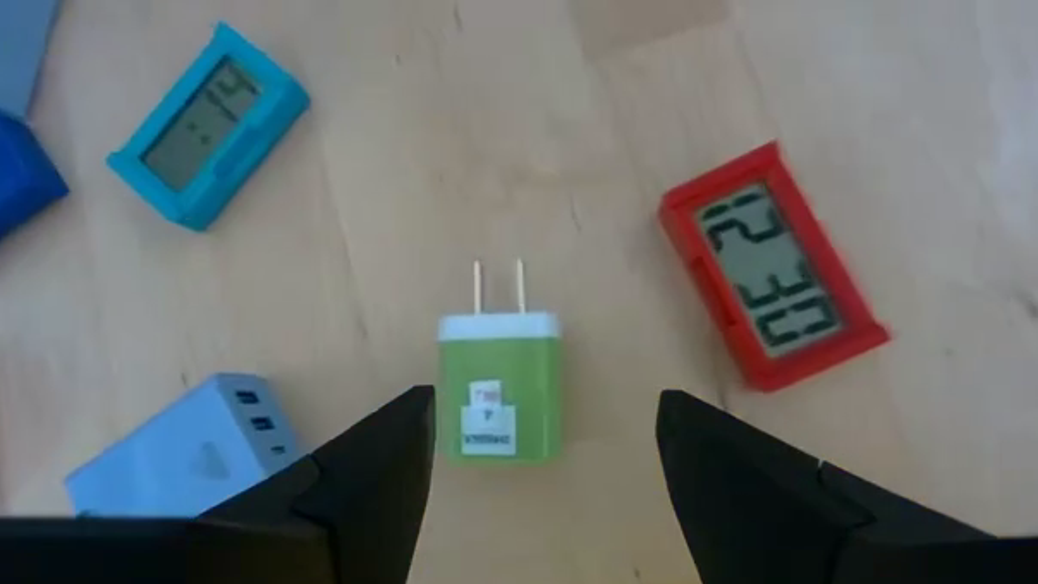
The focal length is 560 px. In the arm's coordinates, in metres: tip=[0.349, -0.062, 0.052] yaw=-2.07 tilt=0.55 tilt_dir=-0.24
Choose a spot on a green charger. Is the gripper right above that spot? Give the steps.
Green charger: at (495, 390)
Where the gripper would land: (553, 412)
Offset right in the picture ≈ -0.013 m
Offset up in the picture ≈ 0.005 m
Picture right, in the arm's axes = (cos(yaw), sin(yaw)) = (cos(-2.07), sin(-2.07)) = (-0.479, -0.878)
Picture up, in the arm's axes = (-sin(yaw), cos(yaw)) = (0.878, -0.479)
Move = offset right × picture right + offset up × picture up = -0.013 × (-0.479, -0.878) + 0.005 × (0.878, -0.479) = (0.011, 0.009) m
New position = tip + move = (0.349, -0.062) + (0.011, 0.009) = (0.360, -0.053) m
Length of the move = √(0.011² + 0.009²) = 0.014 m
Lined up (within 0.02 m)? 0.014 < 0.02, so yes
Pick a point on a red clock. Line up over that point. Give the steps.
Red clock: at (770, 267)
Where the gripper would land: (553, 412)
Offset right in the picture ≈ 0.061 m
Offset up in the picture ≈ 0.039 m
Picture right, in the arm's axes = (cos(yaw), sin(yaw)) = (cos(-2.07), sin(-2.07)) = (-0.479, -0.878)
Picture up, in the arm's axes = (-sin(yaw), cos(yaw)) = (0.878, -0.479)
Move = offset right × picture right + offset up × picture up = 0.061 × (-0.479, -0.878) + 0.039 × (0.878, -0.479) = (0.005, -0.072) m
New position = tip + move = (0.349, -0.062) + (0.005, -0.072) = (0.354, -0.134) m
Length of the move = √(0.005² + (-0.072)²) = 0.072 m
Already lined up (within 0.02 m)? 0.072 ≥ 0.02, so no
